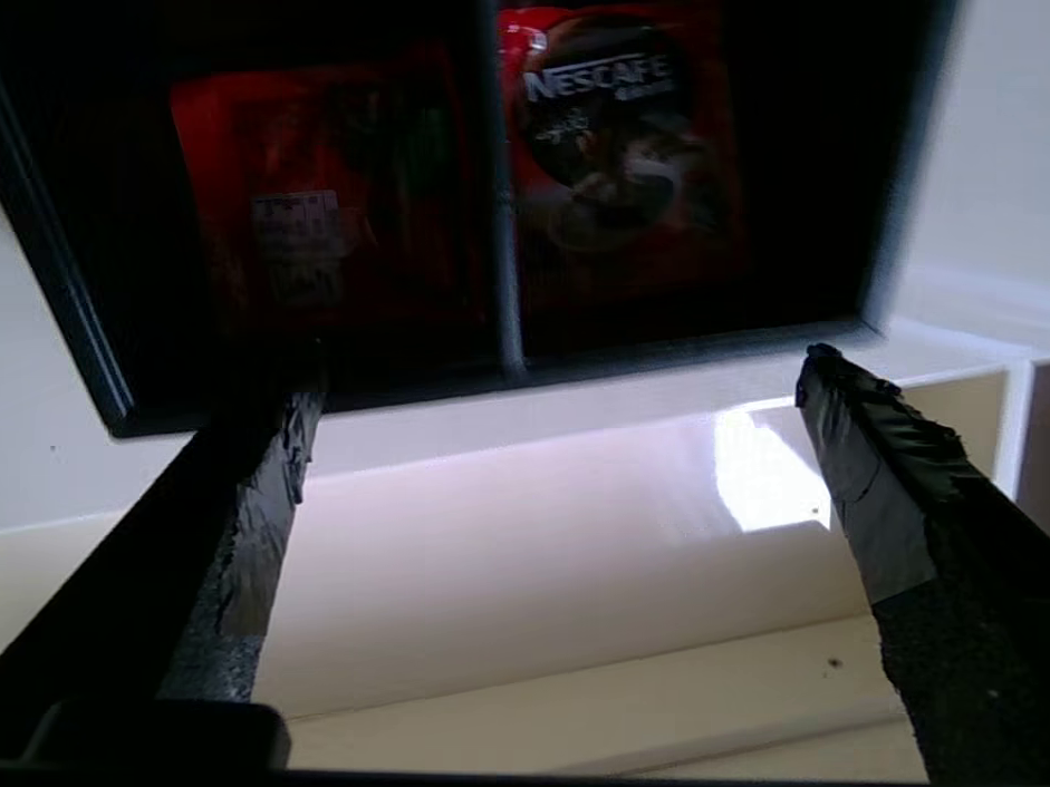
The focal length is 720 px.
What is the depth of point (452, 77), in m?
0.162
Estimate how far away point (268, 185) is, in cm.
16.8
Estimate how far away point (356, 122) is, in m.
0.165
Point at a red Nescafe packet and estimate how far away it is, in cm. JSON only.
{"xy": [325, 163], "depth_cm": 16.8}
